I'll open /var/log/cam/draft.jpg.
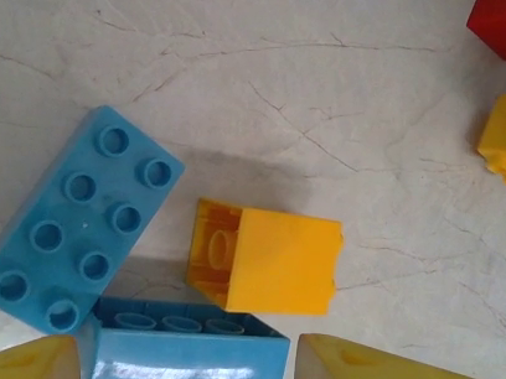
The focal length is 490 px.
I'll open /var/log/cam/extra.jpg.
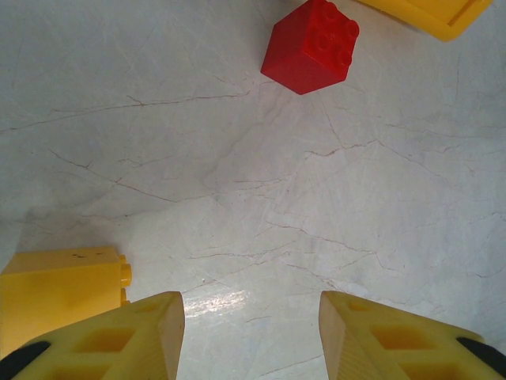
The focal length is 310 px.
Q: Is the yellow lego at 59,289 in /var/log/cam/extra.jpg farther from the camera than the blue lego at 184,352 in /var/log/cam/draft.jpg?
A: Nope.
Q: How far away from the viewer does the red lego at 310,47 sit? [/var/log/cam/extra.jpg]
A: 151 mm.
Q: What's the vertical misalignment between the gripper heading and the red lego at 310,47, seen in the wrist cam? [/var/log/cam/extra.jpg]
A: 69 mm up.
